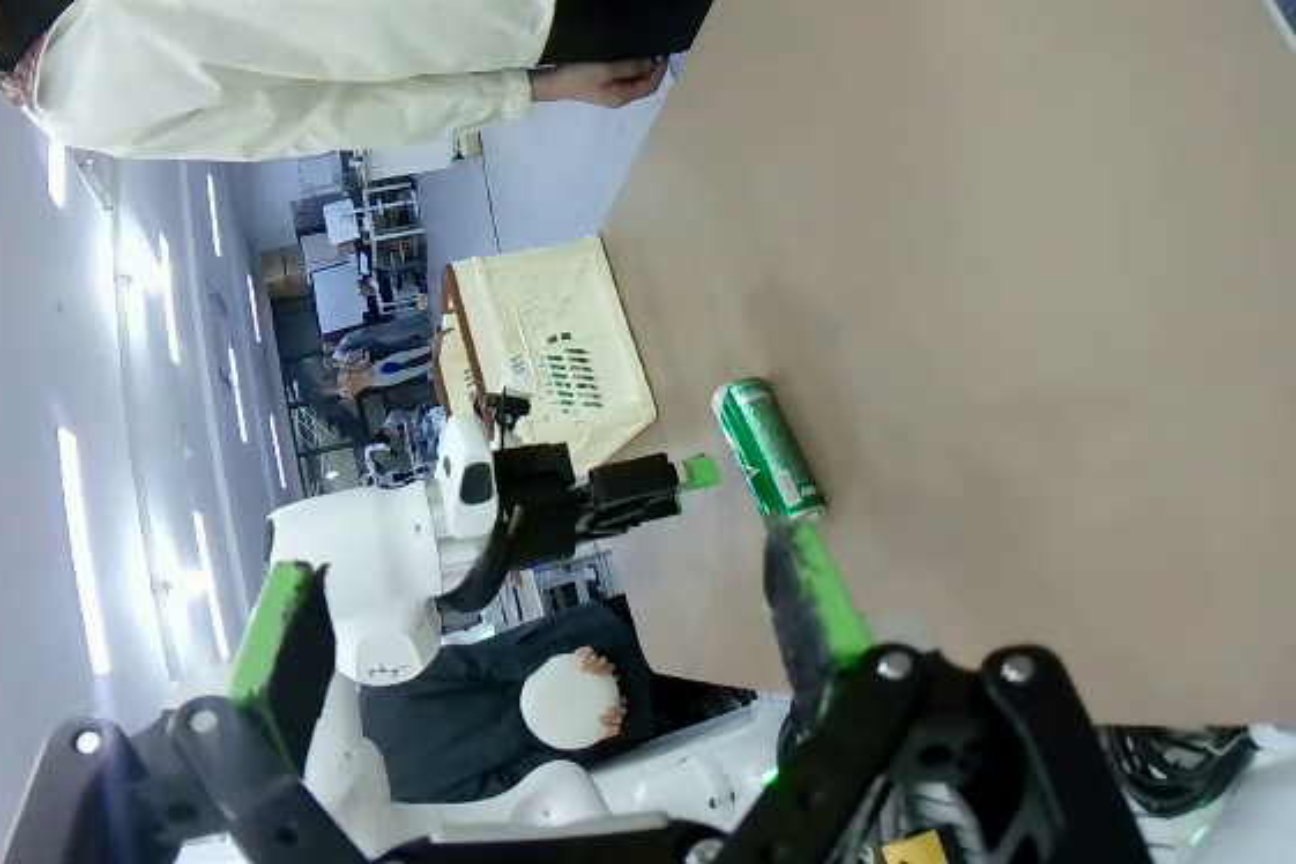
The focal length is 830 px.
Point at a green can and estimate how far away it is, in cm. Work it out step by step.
Pixel: (775, 467)
Edge pixels: (740, 464), (795, 439)
Size in pixels = √((795 − 740)² + (464 − 439)²) = 60 px
True size ≈ 5.2 cm
Depth = focal length × true size ÷ size in pixels = 830 × 5.2 ÷ 60 = 71.9 cm
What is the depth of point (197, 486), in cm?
436.8
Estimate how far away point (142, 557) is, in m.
3.689
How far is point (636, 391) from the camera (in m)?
1.001
